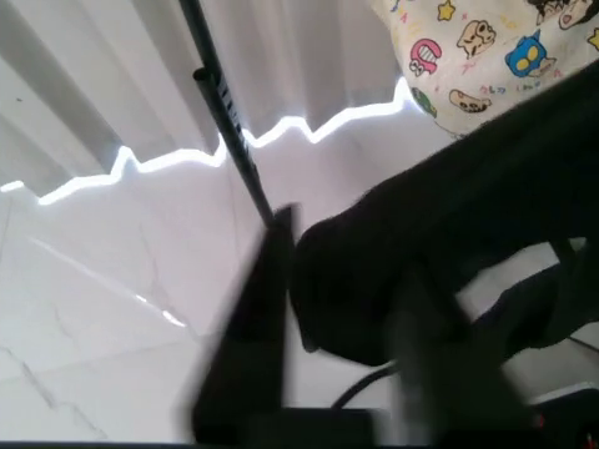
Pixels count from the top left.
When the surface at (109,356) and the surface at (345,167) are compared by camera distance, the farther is the surface at (345,167).
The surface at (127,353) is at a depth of 1.110 m.
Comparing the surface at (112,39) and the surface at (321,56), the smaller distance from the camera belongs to the surface at (112,39).
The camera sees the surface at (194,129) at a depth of 1.306 m.
